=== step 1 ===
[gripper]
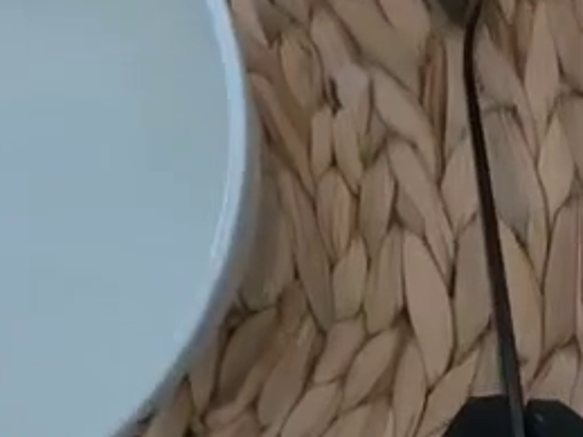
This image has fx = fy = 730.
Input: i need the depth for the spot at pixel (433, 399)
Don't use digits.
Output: twenty centimetres
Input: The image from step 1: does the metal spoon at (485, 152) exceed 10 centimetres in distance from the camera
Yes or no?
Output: yes
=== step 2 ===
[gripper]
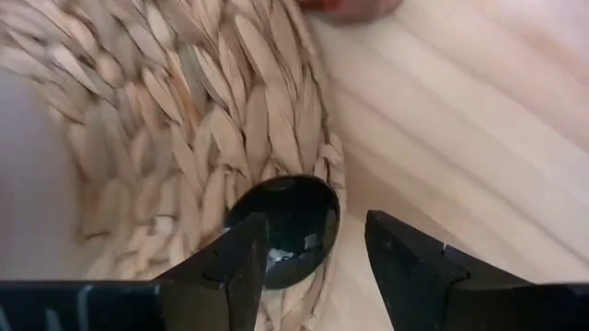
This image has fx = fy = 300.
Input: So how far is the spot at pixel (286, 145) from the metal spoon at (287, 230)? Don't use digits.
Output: four centimetres
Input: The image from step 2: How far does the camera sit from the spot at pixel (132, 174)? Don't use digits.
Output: fourteen centimetres
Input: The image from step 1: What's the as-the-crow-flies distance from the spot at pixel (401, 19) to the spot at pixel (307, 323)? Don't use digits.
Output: nine centimetres
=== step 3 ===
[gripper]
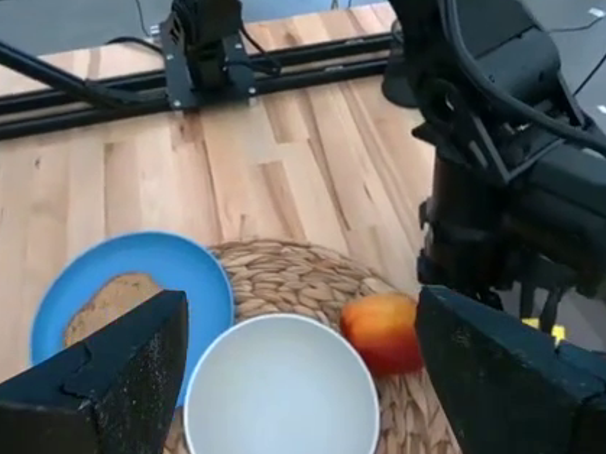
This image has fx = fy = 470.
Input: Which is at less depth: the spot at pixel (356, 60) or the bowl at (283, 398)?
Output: the bowl at (283, 398)
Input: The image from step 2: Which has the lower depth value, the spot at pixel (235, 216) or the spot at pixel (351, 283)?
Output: the spot at pixel (235, 216)
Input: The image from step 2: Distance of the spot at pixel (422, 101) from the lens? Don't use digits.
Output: fourteen centimetres
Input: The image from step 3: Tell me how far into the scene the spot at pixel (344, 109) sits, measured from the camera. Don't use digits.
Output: sixty-eight centimetres
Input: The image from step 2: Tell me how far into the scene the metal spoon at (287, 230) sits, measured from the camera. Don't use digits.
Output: thirteen centimetres
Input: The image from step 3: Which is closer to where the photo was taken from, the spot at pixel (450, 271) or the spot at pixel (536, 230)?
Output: the spot at pixel (536, 230)
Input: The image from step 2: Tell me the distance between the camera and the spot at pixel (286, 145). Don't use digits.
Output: fourteen centimetres
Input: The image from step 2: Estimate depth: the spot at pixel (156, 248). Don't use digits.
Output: fourteen centimetres
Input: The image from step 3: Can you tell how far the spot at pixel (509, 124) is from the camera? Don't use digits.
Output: twenty-eight centimetres
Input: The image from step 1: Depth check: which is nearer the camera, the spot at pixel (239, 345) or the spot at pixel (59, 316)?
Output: the spot at pixel (59, 316)
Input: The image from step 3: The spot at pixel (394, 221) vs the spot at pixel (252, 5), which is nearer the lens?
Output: the spot at pixel (394, 221)
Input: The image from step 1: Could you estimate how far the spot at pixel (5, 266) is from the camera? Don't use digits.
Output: twenty centimetres
